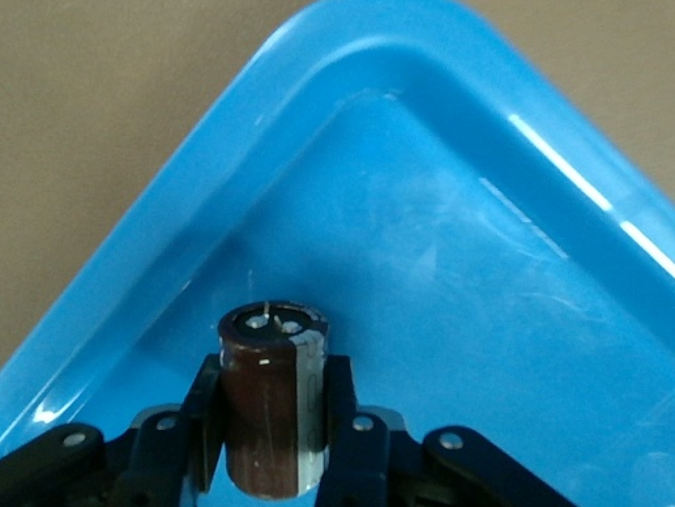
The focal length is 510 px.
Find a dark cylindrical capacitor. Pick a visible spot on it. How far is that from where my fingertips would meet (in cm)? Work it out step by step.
Where the fingertips would meet: at (276, 402), depth ≈ 16.4 cm
Dark cylindrical capacitor: at (273, 349), depth ≈ 12.6 cm
Forward = object depth - fingertip depth = 12.6 - 16.4 = -3.8 cm
Right of the fingertips ≈ 0.2 cm
Down from the fingertips ≈ -2.8 cm
Distance = √(forward² + right² + down²) = √((-3.8)² + 0.2² + (-2.8)²) = 4.7 cm
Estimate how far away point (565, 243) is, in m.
0.148
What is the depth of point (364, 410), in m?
0.126
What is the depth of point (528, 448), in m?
0.168
